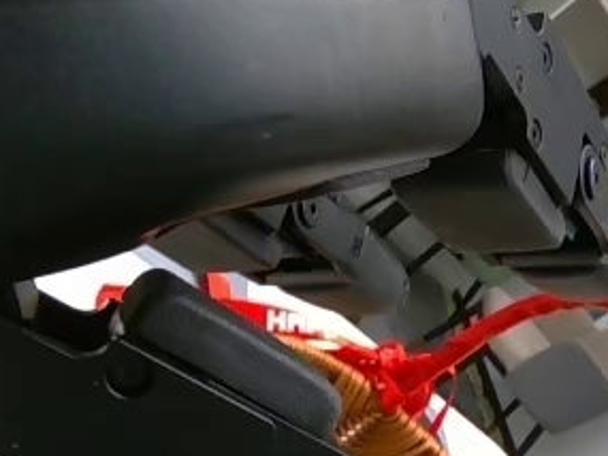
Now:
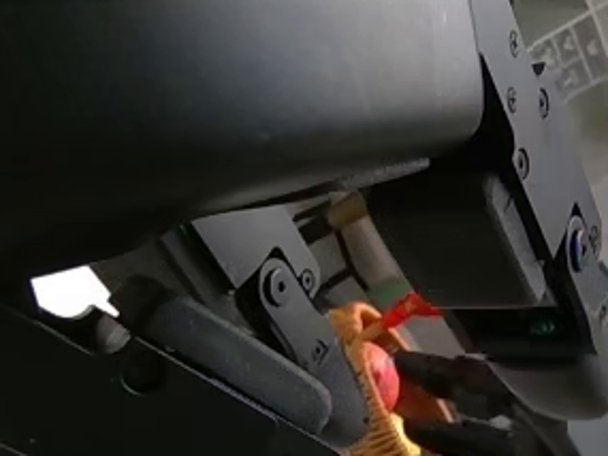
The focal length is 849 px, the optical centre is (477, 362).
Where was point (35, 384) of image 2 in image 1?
on the gripper
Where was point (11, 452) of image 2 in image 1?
on the gripper
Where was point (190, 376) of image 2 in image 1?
on the gripper
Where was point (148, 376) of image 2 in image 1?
on the gripper
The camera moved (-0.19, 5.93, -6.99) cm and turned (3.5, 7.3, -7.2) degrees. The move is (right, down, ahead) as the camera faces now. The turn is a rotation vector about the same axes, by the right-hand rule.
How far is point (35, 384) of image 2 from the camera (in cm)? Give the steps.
In image 1: it moves with the camera, so can't triangulate
Depth ≈ 8.4 cm
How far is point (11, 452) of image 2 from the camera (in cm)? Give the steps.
In image 1: it moves with the camera, so can't triangulate
Depth ≈ 8.5 cm
